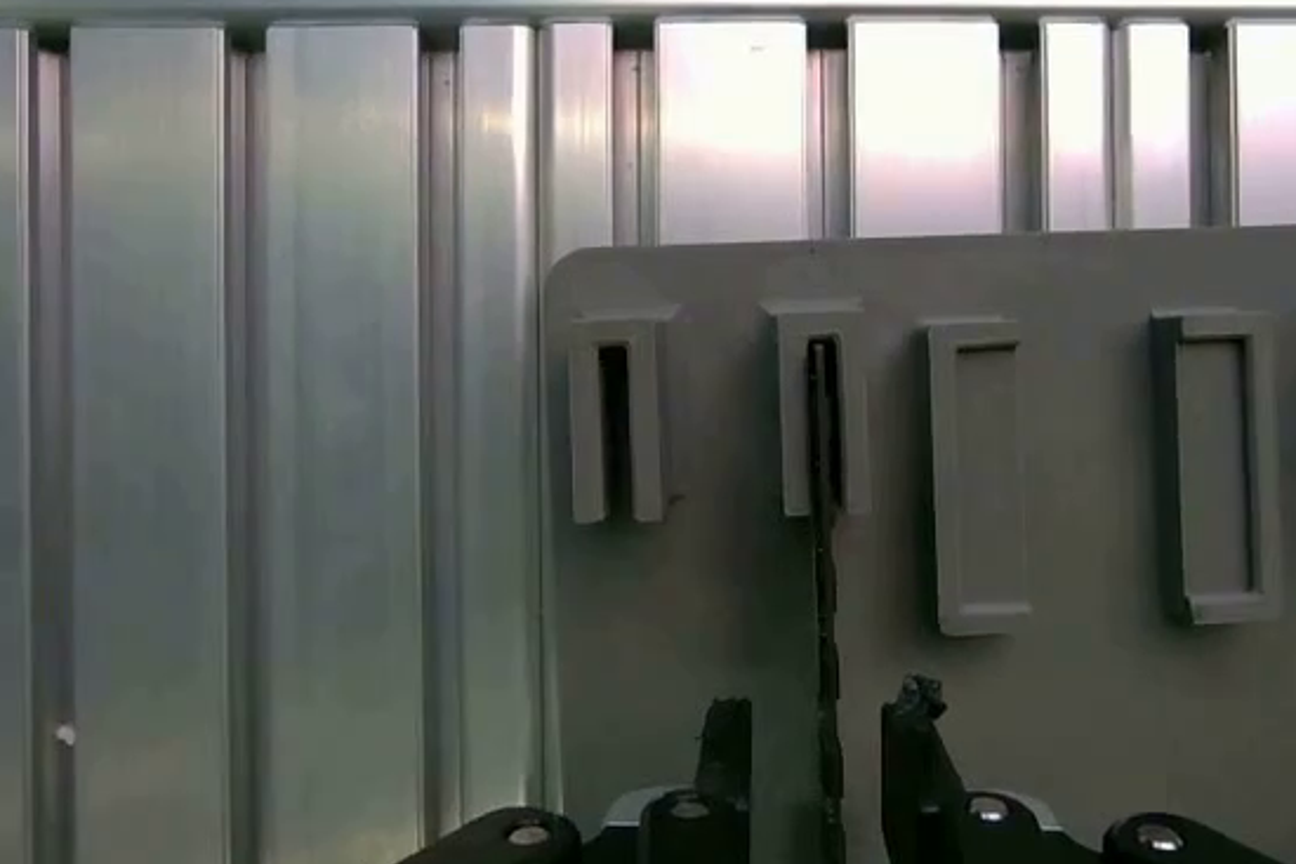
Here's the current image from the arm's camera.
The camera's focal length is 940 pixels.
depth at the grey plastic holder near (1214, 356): 0.175 metres
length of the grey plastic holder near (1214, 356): 0.059 metres
